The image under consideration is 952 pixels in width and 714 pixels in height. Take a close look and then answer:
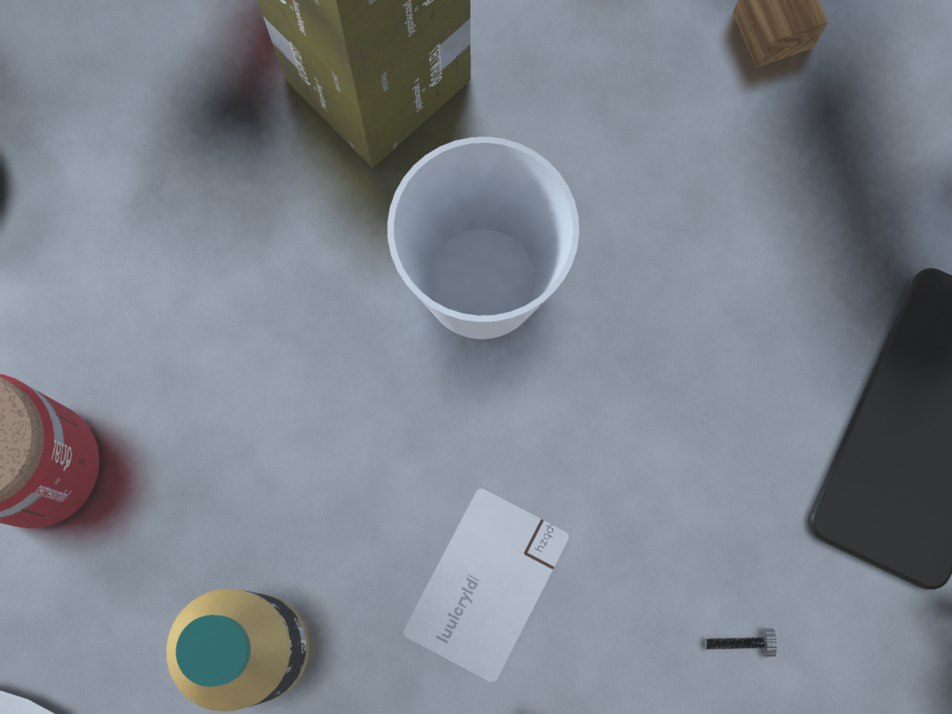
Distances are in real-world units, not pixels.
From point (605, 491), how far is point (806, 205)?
7.56 inches

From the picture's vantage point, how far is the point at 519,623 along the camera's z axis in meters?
0.74

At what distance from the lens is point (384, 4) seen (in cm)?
62.3

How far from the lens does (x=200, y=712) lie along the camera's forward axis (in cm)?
73.8

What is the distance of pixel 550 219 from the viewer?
716 mm

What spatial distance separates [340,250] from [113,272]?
0.12 m

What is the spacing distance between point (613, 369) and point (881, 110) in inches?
8.23

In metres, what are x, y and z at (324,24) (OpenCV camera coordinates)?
(-0.066, -0.145, 0.630)

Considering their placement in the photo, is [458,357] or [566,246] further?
[458,357]

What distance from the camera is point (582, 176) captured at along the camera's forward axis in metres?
0.79

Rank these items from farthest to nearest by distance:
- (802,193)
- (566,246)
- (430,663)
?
1. (802,193)
2. (430,663)
3. (566,246)

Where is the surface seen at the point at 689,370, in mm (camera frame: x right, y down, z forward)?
(114, 7, 771)

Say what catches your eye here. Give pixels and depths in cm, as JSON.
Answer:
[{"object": "bottle", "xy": [236, 649], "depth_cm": 61.6}, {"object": "bolt", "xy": [746, 642], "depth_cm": 73.5}]

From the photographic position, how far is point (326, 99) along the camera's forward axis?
0.75m

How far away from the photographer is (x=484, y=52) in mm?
805

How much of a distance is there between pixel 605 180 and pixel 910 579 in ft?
0.87

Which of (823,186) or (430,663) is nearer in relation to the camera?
(430,663)

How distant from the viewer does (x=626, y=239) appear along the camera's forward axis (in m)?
0.79
